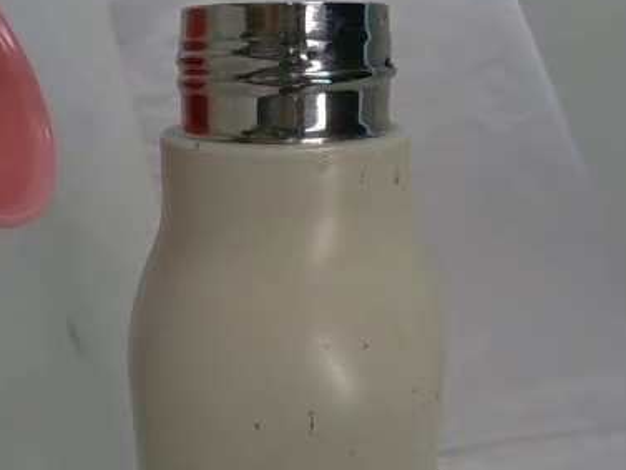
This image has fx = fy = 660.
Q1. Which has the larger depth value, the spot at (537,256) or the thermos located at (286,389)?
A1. spot at (537,256)

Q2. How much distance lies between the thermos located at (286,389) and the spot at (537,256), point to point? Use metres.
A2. 0.421

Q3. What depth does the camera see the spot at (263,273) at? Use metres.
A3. 0.112

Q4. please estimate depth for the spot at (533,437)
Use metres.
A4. 0.472

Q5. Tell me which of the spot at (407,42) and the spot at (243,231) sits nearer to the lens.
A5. spot at (243,231)

